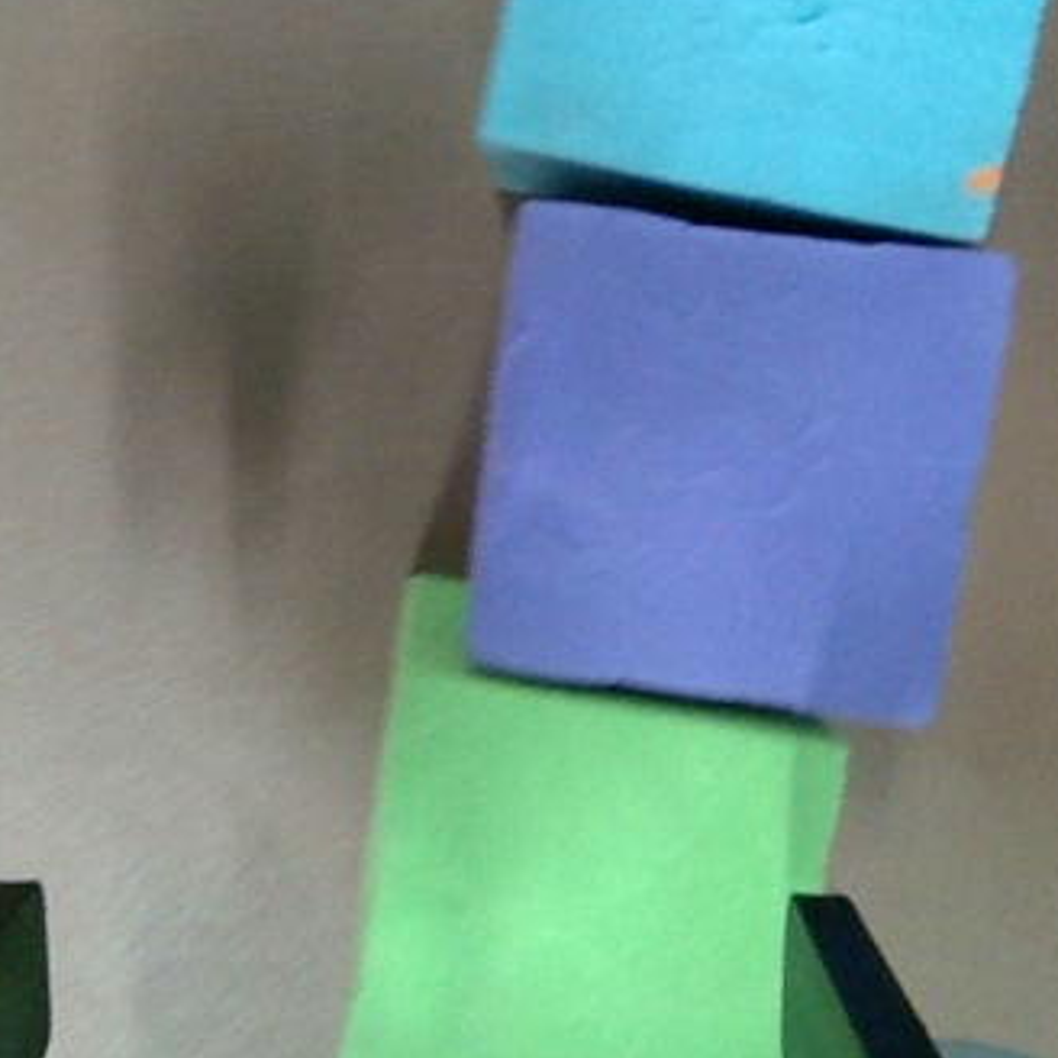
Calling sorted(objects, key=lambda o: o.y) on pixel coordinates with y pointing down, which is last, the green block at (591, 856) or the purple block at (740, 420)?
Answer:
The green block.
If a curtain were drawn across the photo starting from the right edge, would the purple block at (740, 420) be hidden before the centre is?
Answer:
Yes.
